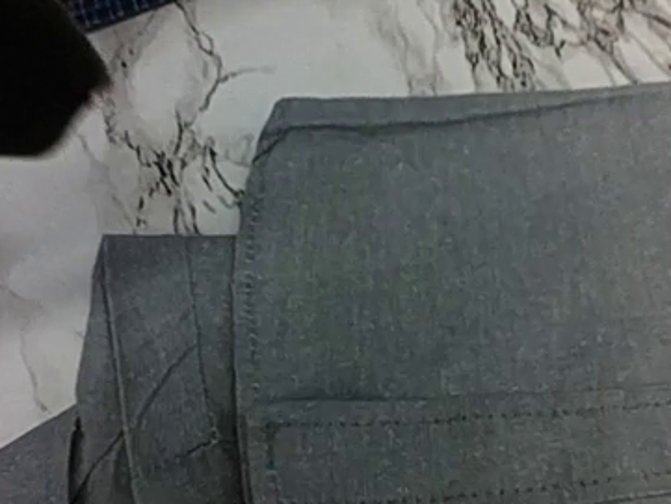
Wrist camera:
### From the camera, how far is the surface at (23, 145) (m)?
0.073 m

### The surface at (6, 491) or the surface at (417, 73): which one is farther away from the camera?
the surface at (417, 73)

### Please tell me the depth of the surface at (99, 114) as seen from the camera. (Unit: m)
0.201 m

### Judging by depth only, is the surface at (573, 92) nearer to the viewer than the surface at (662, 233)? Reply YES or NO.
NO

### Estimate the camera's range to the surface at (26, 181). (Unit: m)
0.193 m

